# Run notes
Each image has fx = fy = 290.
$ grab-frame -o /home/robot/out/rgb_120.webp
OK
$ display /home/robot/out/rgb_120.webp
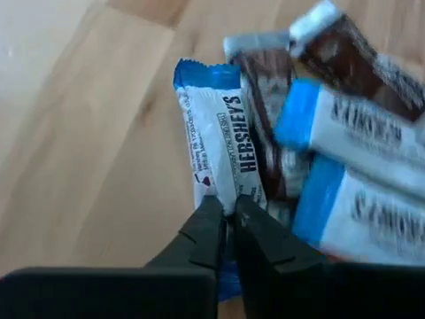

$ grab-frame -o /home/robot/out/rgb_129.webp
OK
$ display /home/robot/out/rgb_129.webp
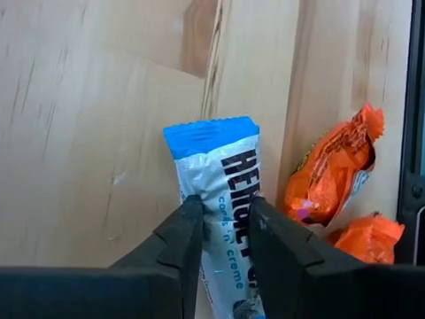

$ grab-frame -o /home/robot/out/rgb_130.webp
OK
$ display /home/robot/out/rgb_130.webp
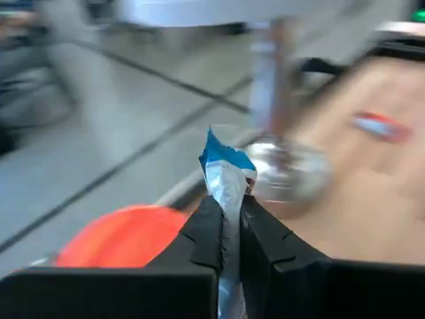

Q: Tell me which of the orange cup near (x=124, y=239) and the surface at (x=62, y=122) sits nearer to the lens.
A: The nearer one is the orange cup near (x=124, y=239).
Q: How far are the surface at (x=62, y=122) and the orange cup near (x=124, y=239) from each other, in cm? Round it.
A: They're about 275 cm apart.
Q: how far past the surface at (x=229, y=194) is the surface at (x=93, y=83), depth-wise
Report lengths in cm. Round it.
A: Around 311 cm, I think.
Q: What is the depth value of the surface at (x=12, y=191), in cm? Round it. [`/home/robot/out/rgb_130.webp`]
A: About 204 cm.
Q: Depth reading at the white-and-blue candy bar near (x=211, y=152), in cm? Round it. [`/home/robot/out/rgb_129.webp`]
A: 10 cm, roughly.
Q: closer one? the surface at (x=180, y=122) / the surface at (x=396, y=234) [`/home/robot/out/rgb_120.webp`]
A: The closer one is the surface at (x=396, y=234).
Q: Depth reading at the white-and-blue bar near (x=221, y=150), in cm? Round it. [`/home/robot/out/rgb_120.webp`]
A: Maybe 10 cm.
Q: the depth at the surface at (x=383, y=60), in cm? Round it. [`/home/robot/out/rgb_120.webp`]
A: It's about 12 cm away.
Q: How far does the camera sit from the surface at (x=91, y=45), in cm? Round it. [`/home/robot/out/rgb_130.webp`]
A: It's about 414 cm away.
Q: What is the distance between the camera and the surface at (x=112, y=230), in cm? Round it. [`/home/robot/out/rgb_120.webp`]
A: 11 cm or so.
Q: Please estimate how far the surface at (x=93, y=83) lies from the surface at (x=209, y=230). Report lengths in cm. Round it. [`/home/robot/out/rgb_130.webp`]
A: About 353 cm, straight-line.
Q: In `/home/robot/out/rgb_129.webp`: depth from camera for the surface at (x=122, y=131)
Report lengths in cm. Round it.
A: The camera is 10 cm from the surface at (x=122, y=131).
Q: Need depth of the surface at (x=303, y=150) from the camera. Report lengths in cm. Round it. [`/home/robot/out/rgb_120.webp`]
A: Looks like 10 cm.
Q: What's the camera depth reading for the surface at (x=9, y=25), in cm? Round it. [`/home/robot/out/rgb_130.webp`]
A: It's roughly 243 cm from the lens.
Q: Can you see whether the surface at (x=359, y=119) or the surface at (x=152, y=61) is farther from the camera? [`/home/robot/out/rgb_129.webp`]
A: Farther: the surface at (x=359, y=119)
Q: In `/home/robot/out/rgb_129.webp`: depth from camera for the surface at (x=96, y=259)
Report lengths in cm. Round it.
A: Its depth is about 10 cm.
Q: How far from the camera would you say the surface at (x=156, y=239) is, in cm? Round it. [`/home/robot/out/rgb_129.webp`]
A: Close to 7 cm.
